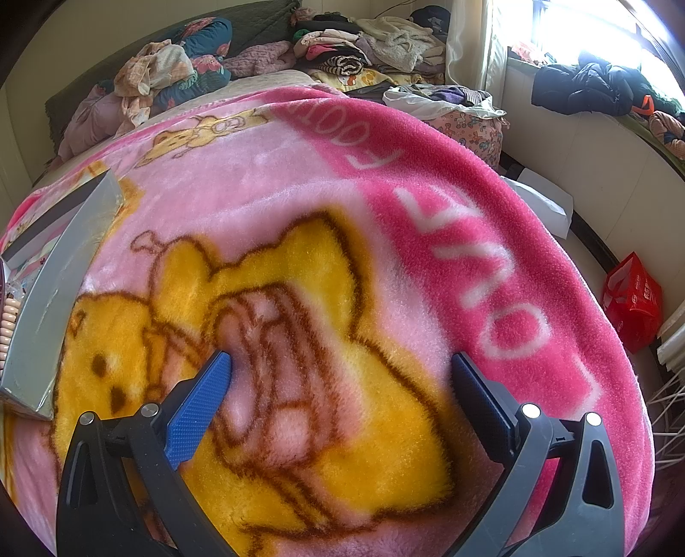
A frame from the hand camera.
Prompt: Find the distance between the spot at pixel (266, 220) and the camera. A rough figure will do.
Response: 14 centimeters

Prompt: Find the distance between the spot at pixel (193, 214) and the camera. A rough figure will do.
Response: 15 centimeters

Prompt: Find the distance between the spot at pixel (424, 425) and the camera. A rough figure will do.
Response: 8 centimeters

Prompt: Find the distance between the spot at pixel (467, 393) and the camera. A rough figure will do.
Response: 8 centimeters

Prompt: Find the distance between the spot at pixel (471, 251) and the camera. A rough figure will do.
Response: 11 centimeters

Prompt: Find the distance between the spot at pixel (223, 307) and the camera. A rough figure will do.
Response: 11 centimeters

